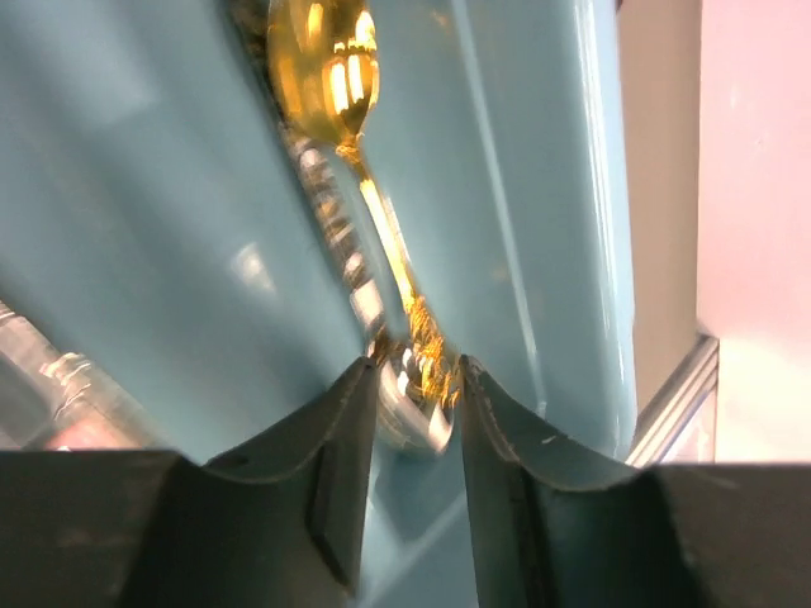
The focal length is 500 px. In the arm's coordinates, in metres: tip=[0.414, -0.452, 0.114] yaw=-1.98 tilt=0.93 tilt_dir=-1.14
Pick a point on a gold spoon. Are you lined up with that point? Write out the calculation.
Gold spoon: at (322, 44)
Where the gripper would land if lowered vertically: (295, 319)
Gap right in the image ≈ 0.002 m
Gap up in the image ≈ 0.099 m
Image right, in the arm's axes = (cos(yaw), sin(yaw)) = (cos(-1.98), sin(-1.98)) = (-0.398, -0.917)
Image up, in the arm's axes = (-sin(yaw), cos(yaw)) = (0.917, -0.398)
Move = gap right × image right + gap up × image up = 0.002 × (-0.398, -0.917) + 0.099 × (0.917, -0.398) = (0.090, -0.041) m
Target = tip + move = (0.414, -0.452) + (0.090, -0.041) = (0.504, -0.493) m
Distance to move = √(0.090² + (-0.041)²) = 0.099 m
Lined up (within 0.02 m)? 0.099 ≥ 0.02, so no
